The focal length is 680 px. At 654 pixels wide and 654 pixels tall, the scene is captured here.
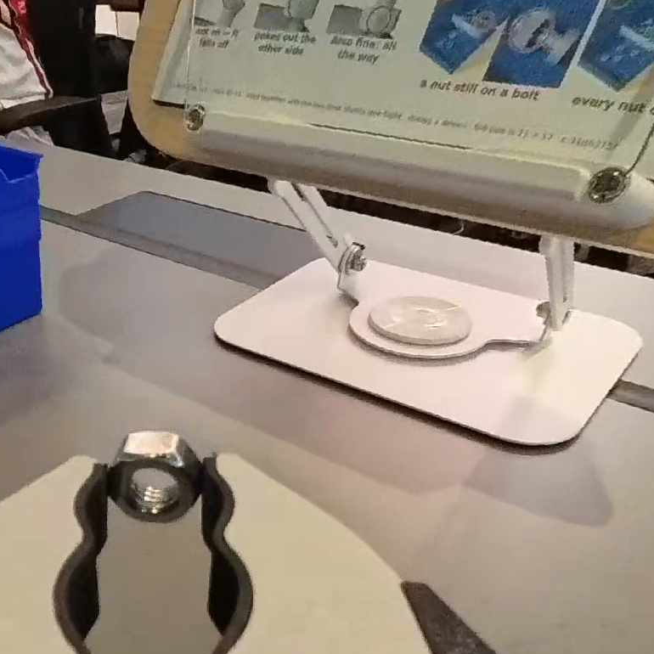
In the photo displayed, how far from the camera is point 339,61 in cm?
36.9

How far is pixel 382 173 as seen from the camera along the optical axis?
342mm

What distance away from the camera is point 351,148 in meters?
0.34

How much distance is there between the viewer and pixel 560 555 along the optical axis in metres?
0.31

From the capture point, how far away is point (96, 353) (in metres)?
0.43

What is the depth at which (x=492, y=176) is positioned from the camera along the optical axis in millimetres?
312

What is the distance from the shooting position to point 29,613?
0.245 ft
